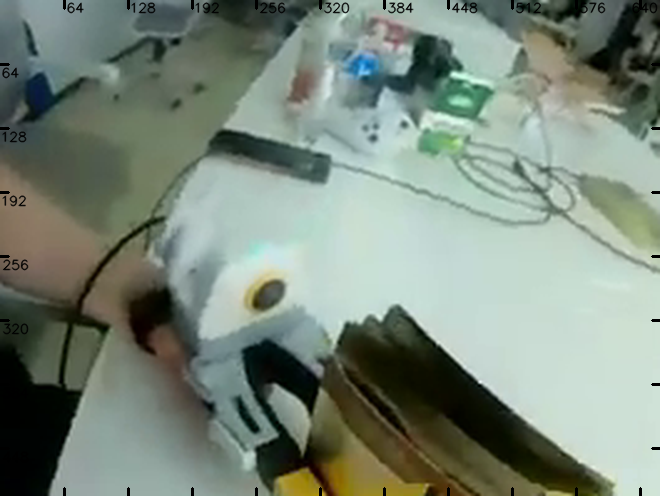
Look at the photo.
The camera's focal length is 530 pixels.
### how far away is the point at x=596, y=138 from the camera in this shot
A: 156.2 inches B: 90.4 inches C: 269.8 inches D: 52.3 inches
D

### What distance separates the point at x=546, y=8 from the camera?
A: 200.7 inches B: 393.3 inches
A

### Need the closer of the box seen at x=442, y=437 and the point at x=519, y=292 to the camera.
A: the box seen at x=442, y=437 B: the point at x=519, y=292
A

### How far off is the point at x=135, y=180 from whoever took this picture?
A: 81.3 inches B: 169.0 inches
A

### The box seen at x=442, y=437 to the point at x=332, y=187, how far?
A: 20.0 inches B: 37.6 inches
A

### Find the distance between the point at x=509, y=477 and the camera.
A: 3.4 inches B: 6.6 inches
B

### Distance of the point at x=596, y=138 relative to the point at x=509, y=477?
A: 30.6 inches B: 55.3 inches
B

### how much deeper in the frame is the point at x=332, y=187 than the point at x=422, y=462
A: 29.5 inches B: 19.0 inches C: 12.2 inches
B

